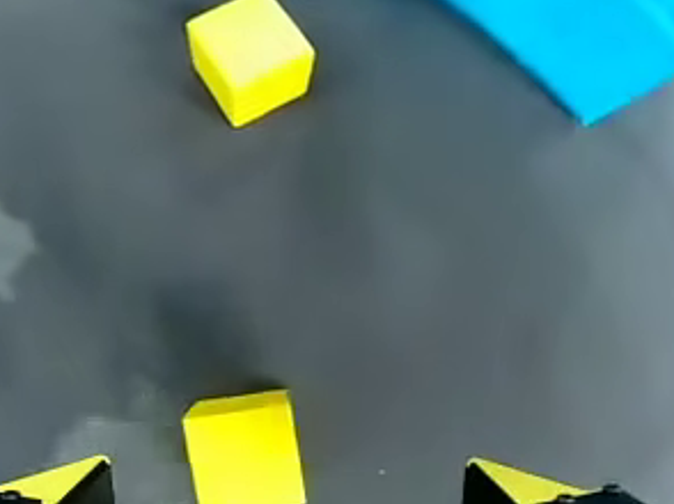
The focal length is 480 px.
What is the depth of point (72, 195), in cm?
15.7
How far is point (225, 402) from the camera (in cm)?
14.6
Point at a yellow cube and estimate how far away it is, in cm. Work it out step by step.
Position in the image: (244, 452)
Opposite edges: (188, 463), (300, 447)
Size in pixels = sqrt((300 - 188)^2 + (463 - 447)^2) = 113 px
True size ≈ 3.0 cm
Distance from the camera = focal length * true size / size in pixels = 480 * 3.0 / 113 = 12.7 cm
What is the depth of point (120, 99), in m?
0.161
